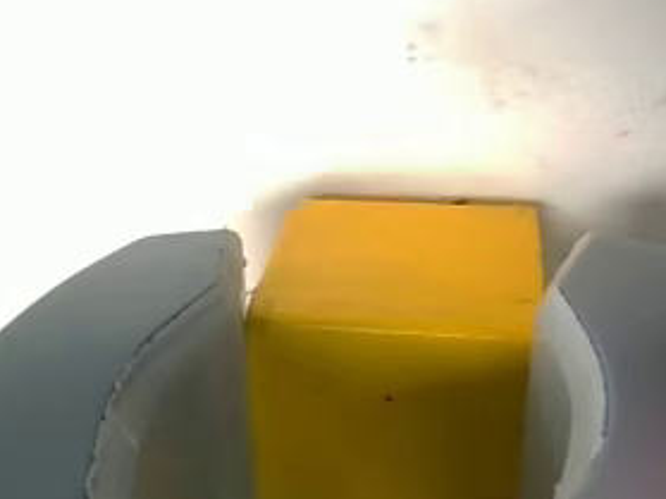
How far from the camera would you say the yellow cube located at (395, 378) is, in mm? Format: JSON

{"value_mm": 121}

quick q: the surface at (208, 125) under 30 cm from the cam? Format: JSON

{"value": true}

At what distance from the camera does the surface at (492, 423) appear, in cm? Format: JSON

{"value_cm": 12.2}

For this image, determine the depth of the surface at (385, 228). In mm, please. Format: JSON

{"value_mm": 149}

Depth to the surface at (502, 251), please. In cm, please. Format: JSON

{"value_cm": 14.1}

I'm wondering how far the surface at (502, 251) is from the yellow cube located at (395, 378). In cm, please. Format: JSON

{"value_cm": 3.0}

